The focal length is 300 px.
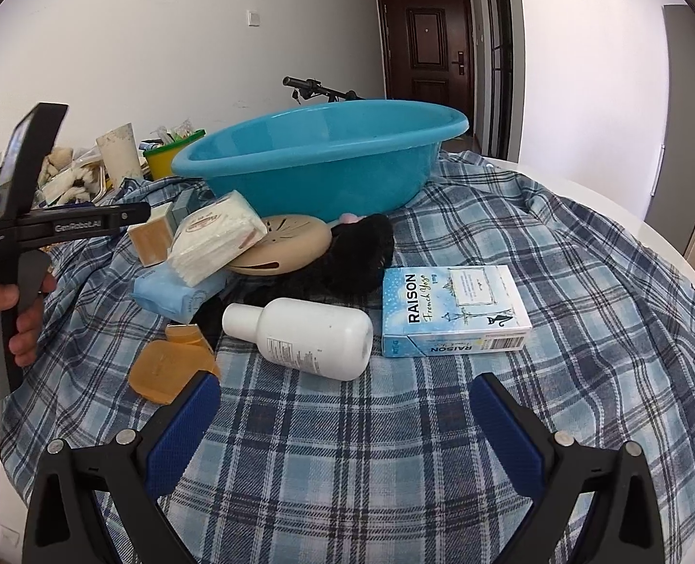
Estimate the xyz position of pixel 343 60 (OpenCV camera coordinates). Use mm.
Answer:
(-22, -1937, 2058)

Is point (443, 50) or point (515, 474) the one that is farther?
point (443, 50)

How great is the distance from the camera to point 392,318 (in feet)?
0.537

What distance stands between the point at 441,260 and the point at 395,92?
13.716 feet

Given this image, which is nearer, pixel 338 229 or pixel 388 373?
pixel 388 373

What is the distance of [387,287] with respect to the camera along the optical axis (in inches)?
7.22

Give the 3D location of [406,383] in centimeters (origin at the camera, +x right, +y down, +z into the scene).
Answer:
(3.3, 5.6, 15.6)

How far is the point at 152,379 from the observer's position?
0.152m

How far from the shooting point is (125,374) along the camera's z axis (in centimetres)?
17.1

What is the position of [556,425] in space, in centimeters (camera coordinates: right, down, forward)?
(11.6, 7.8, 11.9)

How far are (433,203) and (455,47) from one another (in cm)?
408.1

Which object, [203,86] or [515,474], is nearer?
[515,474]

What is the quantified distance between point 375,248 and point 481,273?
7.2 centimetres

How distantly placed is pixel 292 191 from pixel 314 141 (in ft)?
0.928

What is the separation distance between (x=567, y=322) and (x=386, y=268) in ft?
0.464

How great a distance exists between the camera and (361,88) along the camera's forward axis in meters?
2.590

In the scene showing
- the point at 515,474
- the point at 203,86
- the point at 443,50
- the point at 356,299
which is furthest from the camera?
the point at 443,50

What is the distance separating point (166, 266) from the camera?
0.170 metres

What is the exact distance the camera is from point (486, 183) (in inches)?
14.44

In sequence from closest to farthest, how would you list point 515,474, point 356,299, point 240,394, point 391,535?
point 515,474 → point 391,535 → point 240,394 → point 356,299

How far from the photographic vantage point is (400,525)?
99 mm

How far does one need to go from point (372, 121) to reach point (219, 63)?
99.0 cm

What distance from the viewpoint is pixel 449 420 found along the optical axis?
136 millimetres
